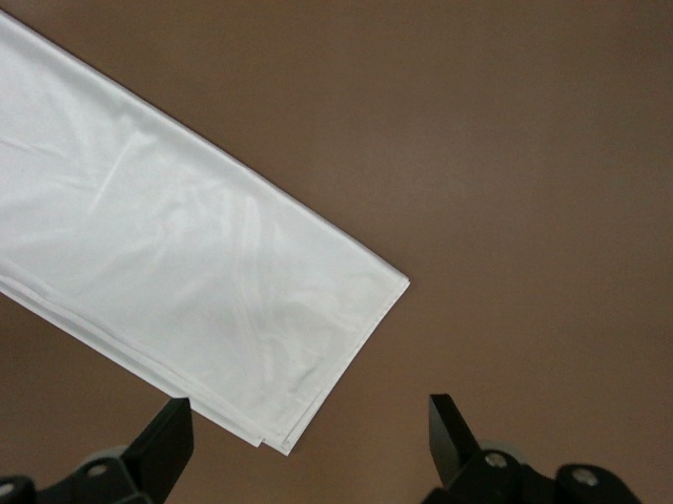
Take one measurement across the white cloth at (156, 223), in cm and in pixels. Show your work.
Real size ≈ 35.5 cm
Endpoints: (82, 340), (207, 144)
Apparent size = √((207 - 82)² + (340 - 144)²) = 232 px
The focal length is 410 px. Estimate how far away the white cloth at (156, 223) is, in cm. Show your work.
Depth = focal length · real size / apparent size = 410 · 35.5 / 232 = 62.7 cm
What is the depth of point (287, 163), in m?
0.587
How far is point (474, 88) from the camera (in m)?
0.574
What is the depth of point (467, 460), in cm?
11.2
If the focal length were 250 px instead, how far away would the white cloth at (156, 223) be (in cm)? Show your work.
Depth = focal length · real size / apparent size = 250 · 35.5 / 232 = 38.3 cm
